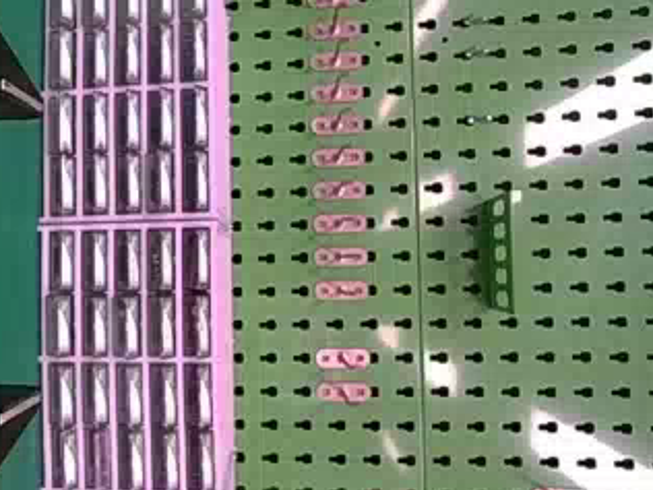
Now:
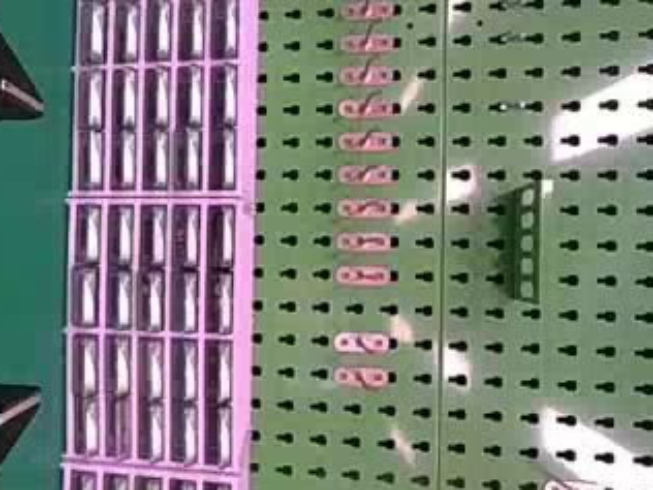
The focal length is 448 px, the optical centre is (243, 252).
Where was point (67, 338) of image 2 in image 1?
[42, 367]
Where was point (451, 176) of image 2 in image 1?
[424, 189]
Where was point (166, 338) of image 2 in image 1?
[144, 363]
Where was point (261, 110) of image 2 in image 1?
[234, 130]
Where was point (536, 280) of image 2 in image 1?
[510, 289]
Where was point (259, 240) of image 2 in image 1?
[237, 259]
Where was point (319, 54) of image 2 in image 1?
[290, 73]
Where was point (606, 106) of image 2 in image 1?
[569, 117]
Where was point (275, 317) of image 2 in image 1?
[256, 336]
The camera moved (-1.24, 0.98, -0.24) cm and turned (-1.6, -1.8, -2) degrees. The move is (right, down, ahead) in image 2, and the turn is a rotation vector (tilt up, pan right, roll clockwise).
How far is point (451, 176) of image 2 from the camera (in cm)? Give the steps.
Same point in image 1: (424, 189)
Lens distortion: small
Corrected for the turn = (424, 189) rotated by (1.6, 1.8, 2) degrees = (444, 182)
Disparity in x = 444 - 451 = -7 px, too small to triangulate
Estimated depth ≈ 65.2 cm
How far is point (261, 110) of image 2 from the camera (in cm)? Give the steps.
Same point in image 1: (234, 130)
Lens distortion: small
Corrected for the turn = (234, 130) rotated by (1.6, 1.8, 2) degrees = (253, 116)
Disparity in x = 253 - 261 = -8 px, too small to triangulate
Estimated depth ≈ 71.1 cm
